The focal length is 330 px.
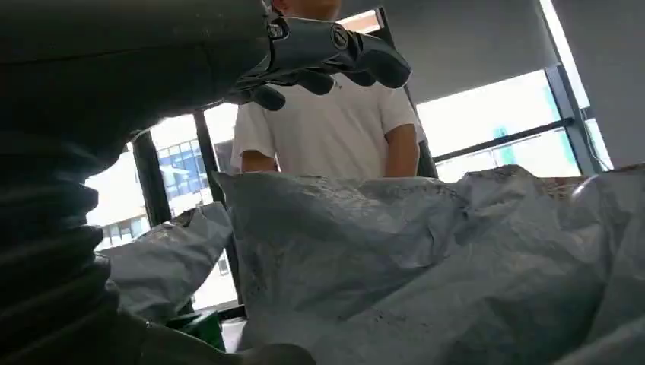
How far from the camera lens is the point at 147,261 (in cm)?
22.0

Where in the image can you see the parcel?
(426, 258)

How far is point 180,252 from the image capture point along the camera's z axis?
232 mm

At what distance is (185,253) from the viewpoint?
233 mm

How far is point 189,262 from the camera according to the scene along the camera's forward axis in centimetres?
23.4
